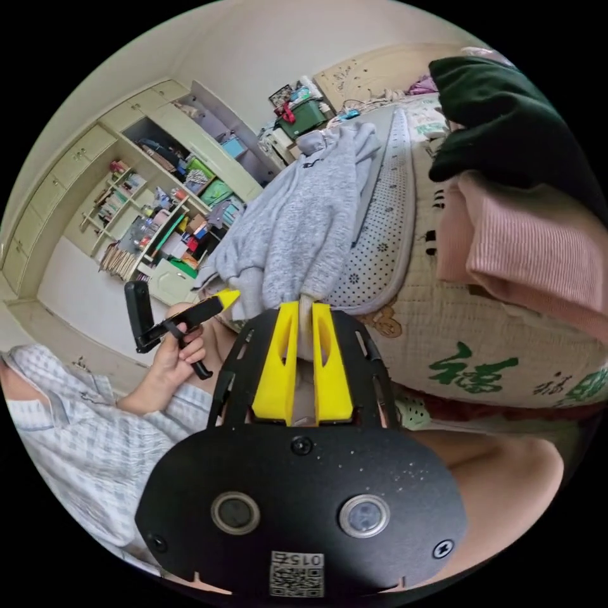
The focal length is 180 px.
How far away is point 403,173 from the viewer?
257mm

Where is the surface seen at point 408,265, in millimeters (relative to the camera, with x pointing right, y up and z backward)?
(124, 49, -187)

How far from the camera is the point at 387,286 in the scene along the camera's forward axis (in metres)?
0.20

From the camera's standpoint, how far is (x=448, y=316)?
0.535 feet

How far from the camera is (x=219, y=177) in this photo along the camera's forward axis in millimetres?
2298

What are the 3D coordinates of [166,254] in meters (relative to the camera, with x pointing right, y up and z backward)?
(-2.125, 0.816, -2.203)

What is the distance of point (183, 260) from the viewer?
2.43 metres

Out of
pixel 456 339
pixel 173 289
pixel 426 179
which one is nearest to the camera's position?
pixel 456 339

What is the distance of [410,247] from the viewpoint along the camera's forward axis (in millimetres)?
188

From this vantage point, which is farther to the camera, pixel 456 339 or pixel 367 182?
pixel 367 182

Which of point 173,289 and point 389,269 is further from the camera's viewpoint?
point 173,289

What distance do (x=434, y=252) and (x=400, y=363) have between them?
17.4cm

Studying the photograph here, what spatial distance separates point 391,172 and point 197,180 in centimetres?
309.6

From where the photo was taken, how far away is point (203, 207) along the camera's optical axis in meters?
2.27

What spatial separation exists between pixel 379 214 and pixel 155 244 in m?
2.94

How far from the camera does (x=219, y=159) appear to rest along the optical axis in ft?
7.19

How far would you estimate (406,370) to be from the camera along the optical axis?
25.5 cm

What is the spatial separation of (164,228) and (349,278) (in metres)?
2.96

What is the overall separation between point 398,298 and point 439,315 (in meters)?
0.05

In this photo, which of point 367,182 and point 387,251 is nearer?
point 387,251

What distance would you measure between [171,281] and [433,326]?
2.81 m

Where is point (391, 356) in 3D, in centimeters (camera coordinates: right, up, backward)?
(13.7, -7.7, -25.5)

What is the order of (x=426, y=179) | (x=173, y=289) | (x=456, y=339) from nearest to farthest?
(x=456, y=339) < (x=426, y=179) < (x=173, y=289)
